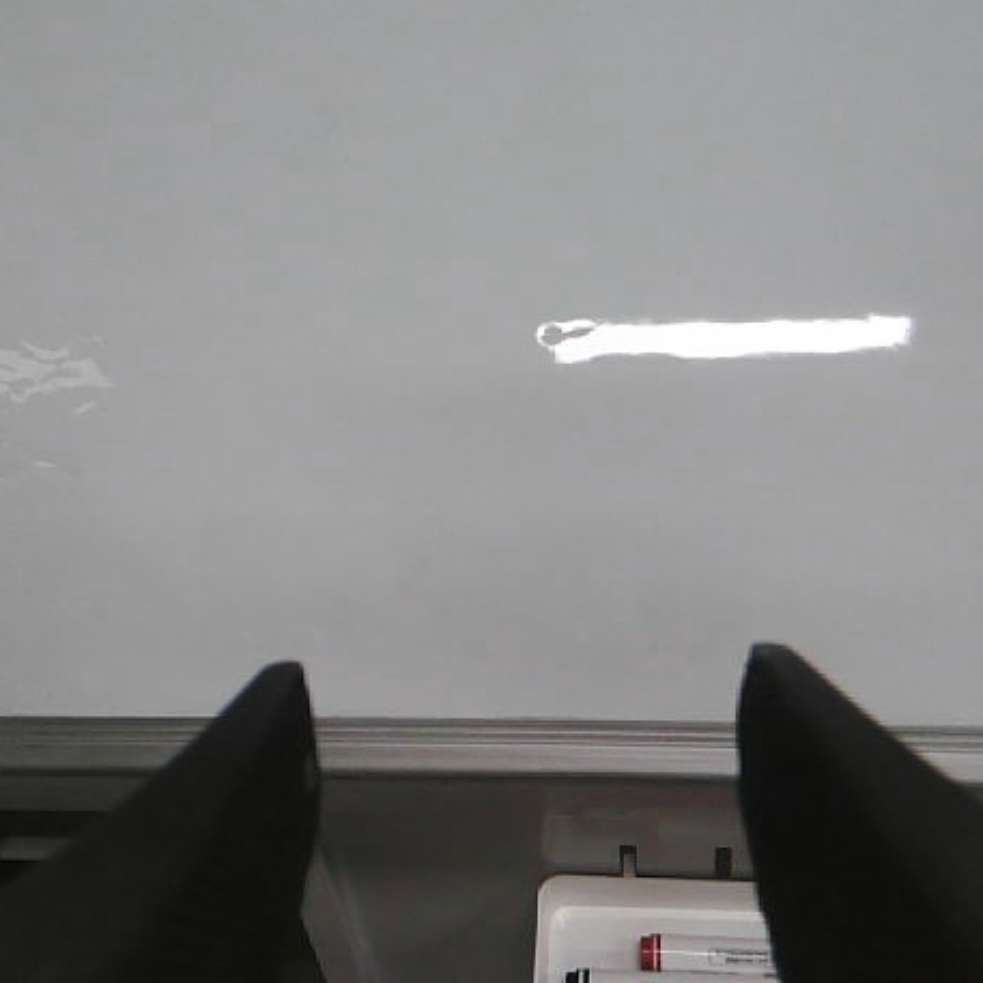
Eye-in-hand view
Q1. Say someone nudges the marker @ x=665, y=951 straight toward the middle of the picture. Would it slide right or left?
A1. left

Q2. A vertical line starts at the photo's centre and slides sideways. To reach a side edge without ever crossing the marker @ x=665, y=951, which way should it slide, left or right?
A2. left

